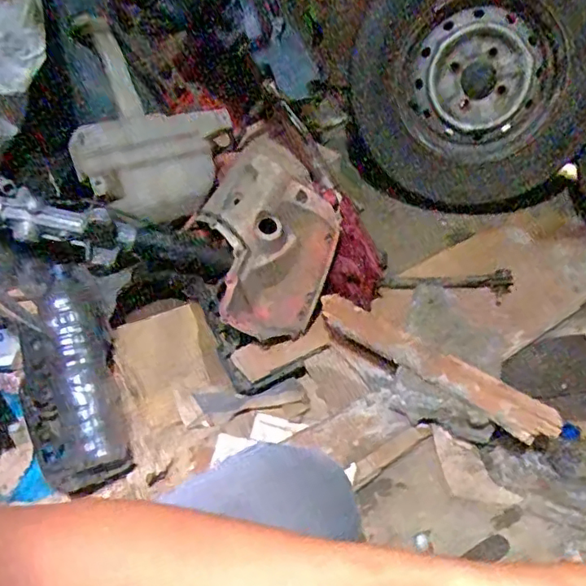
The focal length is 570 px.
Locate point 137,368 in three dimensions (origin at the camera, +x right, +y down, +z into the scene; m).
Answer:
(-0.265, 0.129, 0.975)

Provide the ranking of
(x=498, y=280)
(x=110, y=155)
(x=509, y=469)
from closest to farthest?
(x=509, y=469)
(x=110, y=155)
(x=498, y=280)

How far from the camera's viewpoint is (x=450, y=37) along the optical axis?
1.177 meters

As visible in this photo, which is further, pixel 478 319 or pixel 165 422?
pixel 478 319

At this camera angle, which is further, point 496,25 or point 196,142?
point 496,25

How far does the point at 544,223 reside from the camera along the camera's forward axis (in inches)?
50.53

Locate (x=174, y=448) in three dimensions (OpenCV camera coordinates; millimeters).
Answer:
(-187, 246, 897)

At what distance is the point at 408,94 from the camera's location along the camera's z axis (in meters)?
1.245

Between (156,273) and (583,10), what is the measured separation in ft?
3.329

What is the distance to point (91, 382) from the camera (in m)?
0.859

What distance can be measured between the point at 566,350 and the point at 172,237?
743mm

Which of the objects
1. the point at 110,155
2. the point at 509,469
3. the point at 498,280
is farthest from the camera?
the point at 498,280

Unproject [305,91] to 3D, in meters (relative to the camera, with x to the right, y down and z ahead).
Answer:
(0.024, -0.387, 1.100)

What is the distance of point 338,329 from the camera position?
0.988 m

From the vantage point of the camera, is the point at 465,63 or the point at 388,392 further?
the point at 465,63

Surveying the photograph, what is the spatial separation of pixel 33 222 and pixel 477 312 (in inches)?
30.12

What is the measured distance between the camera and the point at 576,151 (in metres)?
1.312

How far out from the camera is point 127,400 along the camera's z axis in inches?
35.43

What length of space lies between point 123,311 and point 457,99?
0.838m

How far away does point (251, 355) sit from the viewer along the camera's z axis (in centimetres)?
99.3

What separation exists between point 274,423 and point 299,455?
73 mm

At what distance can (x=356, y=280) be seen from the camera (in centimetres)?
102.5

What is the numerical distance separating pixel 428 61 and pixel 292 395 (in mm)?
757
